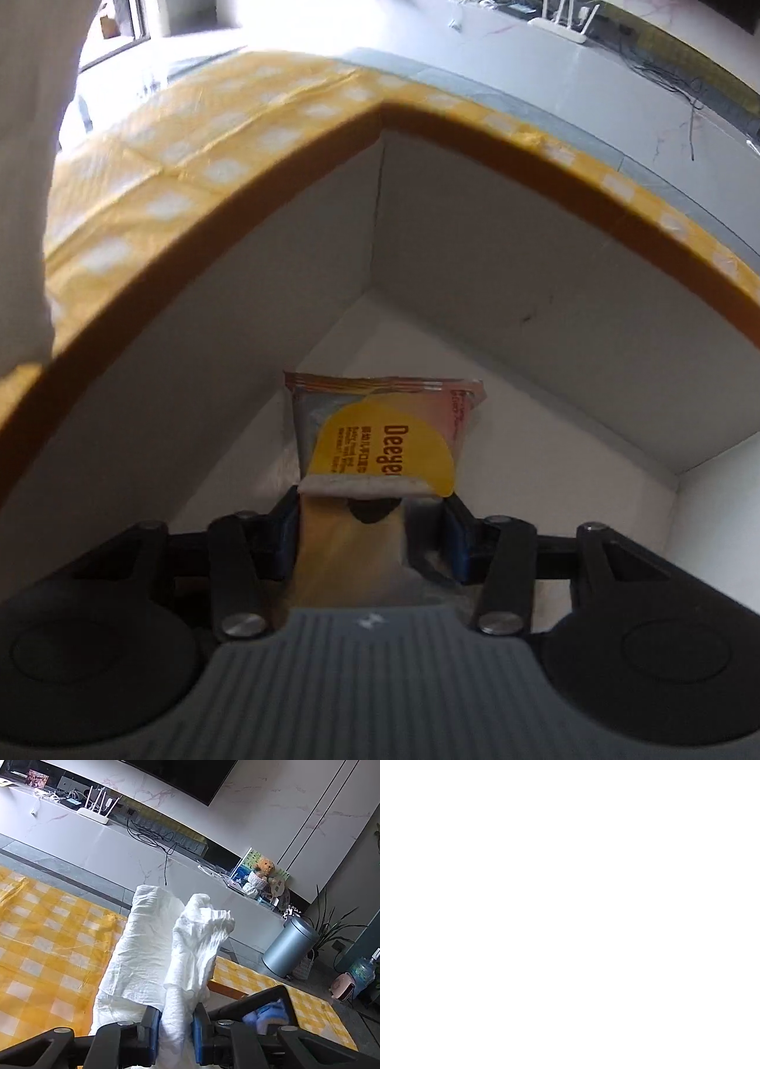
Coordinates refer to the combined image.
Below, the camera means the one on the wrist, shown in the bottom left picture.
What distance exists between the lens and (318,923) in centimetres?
226.6

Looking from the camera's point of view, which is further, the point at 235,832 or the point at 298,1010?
the point at 235,832

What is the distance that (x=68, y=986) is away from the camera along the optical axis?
1.200 feet

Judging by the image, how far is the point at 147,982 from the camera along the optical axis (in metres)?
0.136

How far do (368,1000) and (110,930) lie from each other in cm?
298.5

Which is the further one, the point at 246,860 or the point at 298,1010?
the point at 246,860

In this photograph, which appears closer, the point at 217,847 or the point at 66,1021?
the point at 66,1021

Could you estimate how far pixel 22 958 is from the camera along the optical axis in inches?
13.93

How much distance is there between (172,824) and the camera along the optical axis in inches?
72.58

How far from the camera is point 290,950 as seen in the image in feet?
6.048

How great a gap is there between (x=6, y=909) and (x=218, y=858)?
1695 mm

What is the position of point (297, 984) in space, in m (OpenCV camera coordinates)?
(0.767, 0.489, 1.944)

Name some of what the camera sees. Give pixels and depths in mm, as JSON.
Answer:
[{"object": "white tissue", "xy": [196, 950], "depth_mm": 142}]

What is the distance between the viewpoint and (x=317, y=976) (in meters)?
2.342

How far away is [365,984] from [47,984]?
2842 mm

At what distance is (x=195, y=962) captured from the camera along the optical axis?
138mm

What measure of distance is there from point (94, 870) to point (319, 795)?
1613 mm

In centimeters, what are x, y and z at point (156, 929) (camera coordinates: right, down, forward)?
(-1.8, 0.8, 15.3)
